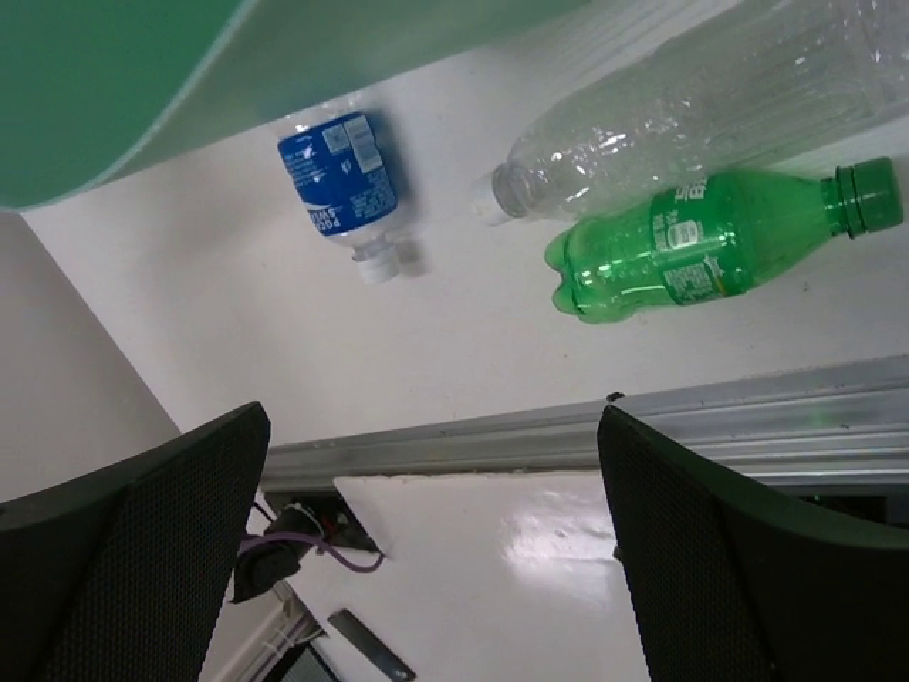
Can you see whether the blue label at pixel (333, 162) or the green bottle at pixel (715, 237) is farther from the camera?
blue label
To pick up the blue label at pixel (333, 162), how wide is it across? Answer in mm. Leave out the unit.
61
